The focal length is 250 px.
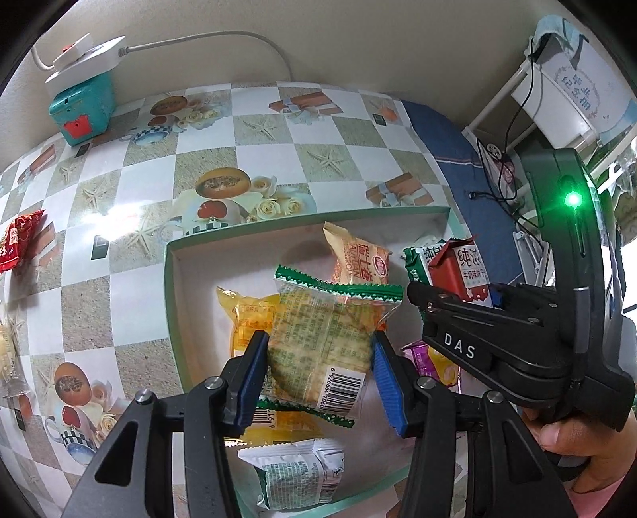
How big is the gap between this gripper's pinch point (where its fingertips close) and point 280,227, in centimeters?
9.4

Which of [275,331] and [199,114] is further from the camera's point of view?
[199,114]

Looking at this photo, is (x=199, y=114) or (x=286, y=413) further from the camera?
(x=199, y=114)

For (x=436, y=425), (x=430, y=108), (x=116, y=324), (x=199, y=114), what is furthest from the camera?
(x=430, y=108)

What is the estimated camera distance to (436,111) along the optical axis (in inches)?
16.00

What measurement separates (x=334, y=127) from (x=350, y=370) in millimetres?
291

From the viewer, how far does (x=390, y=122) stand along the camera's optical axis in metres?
0.318

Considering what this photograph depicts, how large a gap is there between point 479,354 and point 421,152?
32.9cm

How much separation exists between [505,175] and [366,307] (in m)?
0.651

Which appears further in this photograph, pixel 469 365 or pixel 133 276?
pixel 133 276

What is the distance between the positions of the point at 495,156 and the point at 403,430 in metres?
0.703

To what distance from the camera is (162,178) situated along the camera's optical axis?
0.192 metres

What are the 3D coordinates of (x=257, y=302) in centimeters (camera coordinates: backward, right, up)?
(-14.7, -3.7, -1.7)

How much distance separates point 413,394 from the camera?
69 mm

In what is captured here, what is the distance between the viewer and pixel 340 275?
17.2cm

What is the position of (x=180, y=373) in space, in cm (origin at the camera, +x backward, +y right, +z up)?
(-12.6, -8.5, -6.2)

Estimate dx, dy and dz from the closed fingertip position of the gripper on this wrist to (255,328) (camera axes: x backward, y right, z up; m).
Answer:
(-0.007, -0.036, 0.003)

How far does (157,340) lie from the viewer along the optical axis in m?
0.152

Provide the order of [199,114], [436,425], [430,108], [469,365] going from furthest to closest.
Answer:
[430,108]
[199,114]
[469,365]
[436,425]

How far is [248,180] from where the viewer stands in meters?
0.217

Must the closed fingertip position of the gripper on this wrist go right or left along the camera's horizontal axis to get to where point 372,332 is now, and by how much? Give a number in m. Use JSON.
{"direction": "right", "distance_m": 0.025}

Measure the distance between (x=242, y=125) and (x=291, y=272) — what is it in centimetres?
22.0

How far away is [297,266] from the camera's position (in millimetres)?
200

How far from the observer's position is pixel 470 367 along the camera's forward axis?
0.284ft

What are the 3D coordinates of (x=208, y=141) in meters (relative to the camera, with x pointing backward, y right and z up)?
(-0.219, -0.119, 0.145)

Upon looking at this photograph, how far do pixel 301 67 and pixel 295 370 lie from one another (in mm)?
396

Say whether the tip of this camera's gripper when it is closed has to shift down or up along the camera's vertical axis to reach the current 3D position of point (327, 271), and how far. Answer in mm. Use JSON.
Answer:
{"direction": "up", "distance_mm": 37}
